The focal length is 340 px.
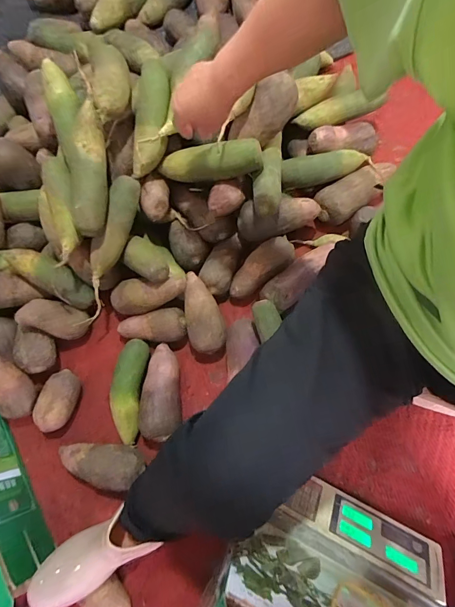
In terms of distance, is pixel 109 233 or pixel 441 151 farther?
pixel 109 233

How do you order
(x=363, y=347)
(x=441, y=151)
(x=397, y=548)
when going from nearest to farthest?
1. (x=441, y=151)
2. (x=363, y=347)
3. (x=397, y=548)

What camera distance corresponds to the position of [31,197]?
2.428 feet

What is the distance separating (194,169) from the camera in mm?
658

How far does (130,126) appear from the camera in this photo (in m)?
0.711

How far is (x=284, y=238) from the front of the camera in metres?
0.712

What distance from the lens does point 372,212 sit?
2.379 ft

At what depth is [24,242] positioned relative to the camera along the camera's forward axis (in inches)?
29.81

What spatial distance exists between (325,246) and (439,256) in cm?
43.4

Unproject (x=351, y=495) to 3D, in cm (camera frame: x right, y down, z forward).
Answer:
(23.4, 36.2, 60.1)

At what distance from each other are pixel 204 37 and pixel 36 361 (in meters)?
0.664

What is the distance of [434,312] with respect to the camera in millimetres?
306

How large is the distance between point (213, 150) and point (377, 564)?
751 mm

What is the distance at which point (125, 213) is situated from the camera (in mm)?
658

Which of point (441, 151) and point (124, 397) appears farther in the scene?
point (124, 397)

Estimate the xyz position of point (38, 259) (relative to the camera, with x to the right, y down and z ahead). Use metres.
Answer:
(-0.352, -0.077, 0.688)

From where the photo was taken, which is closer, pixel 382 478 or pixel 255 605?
pixel 255 605

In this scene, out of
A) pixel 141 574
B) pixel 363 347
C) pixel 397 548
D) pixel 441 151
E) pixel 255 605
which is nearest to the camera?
pixel 441 151

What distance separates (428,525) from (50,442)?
0.756 meters

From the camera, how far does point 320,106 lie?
2.432 feet

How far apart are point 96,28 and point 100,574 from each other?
3.852ft

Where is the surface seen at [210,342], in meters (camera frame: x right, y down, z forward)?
(-0.030, 0.077, 0.662)

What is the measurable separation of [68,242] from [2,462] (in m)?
0.417
